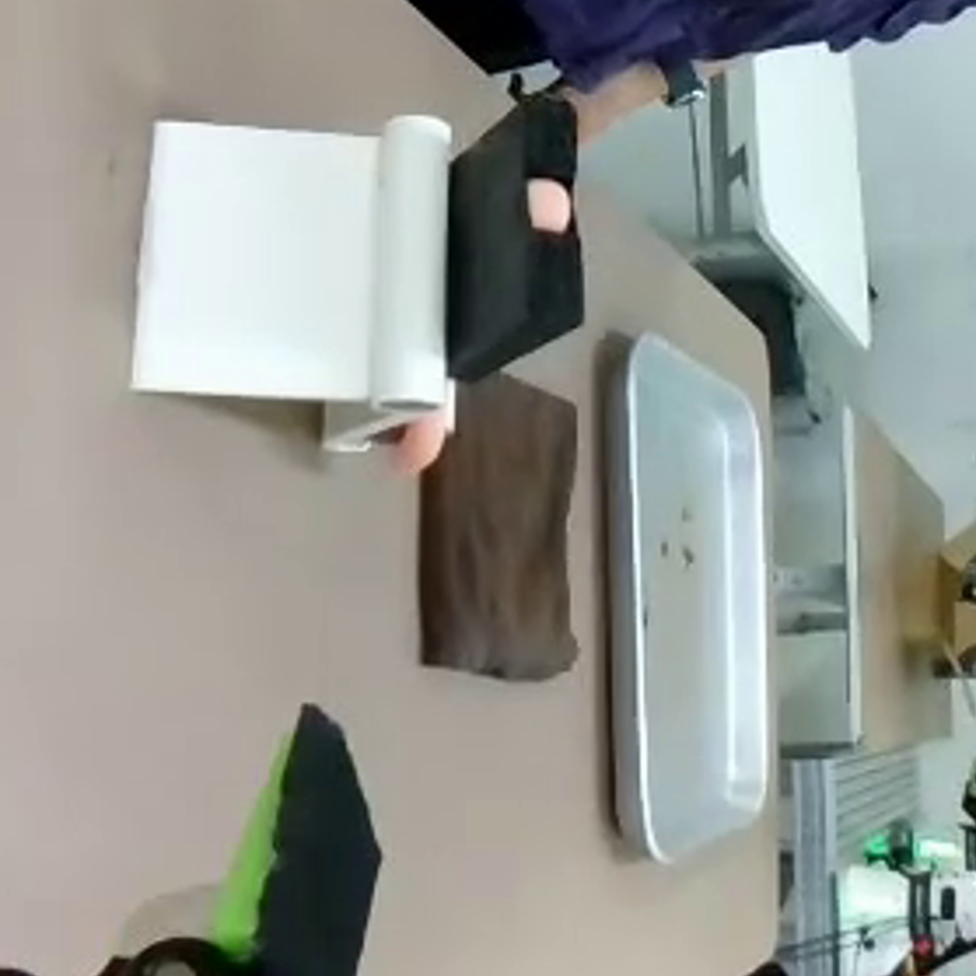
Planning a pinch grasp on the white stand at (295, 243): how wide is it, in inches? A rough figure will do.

Approx. 4 inches

